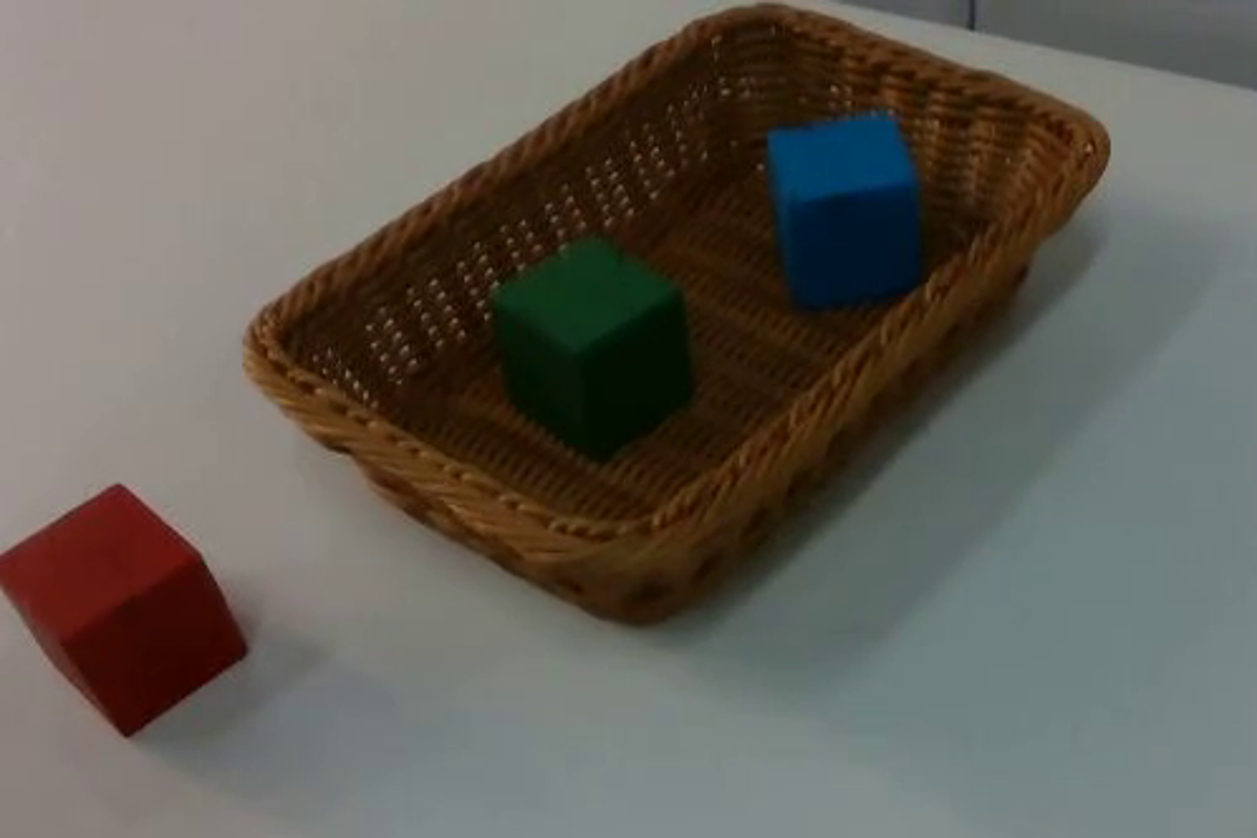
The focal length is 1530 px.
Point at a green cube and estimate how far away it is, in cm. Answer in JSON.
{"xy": [591, 342], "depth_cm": 51.7}
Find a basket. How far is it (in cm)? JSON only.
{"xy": [632, 543], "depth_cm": 45.0}
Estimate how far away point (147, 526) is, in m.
0.49
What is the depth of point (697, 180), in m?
0.66
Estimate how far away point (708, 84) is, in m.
0.65
